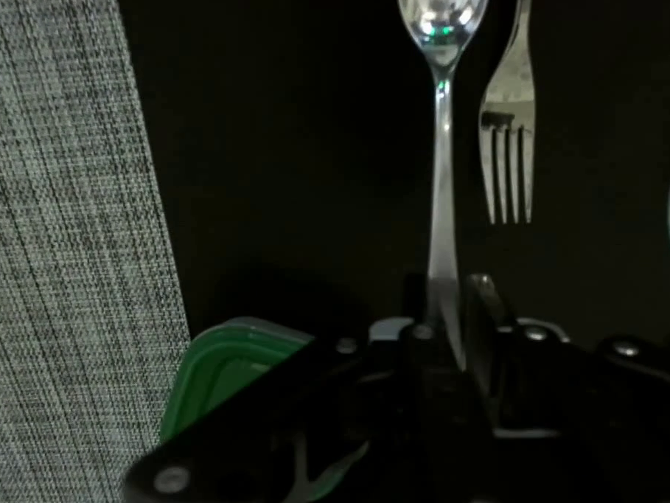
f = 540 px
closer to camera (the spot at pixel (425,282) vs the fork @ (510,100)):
The spot at pixel (425,282).
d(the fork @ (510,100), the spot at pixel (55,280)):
22 centimetres.
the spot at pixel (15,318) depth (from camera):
27 centimetres.
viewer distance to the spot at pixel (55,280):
26 centimetres.
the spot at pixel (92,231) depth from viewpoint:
25 centimetres.
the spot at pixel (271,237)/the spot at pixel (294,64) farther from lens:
The spot at pixel (271,237).
